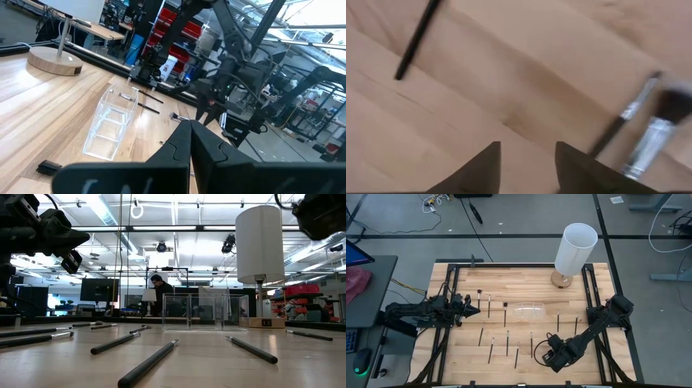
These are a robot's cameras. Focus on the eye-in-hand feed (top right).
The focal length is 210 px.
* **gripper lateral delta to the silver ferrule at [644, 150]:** right by 85 mm
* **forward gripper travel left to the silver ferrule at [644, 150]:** 32 mm
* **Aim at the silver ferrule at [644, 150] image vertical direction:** down
